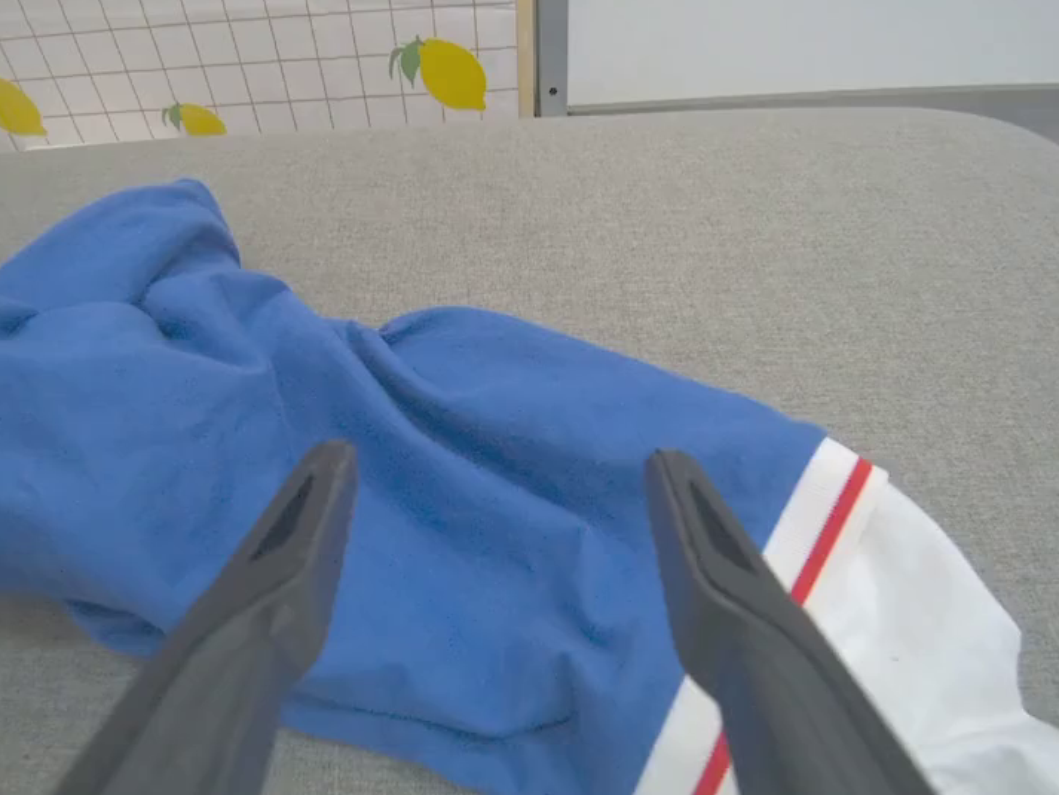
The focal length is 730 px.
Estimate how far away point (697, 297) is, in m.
0.302
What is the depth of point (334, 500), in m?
0.098
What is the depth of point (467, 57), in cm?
81.3
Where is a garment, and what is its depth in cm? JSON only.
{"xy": [187, 445], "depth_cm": 18.9}
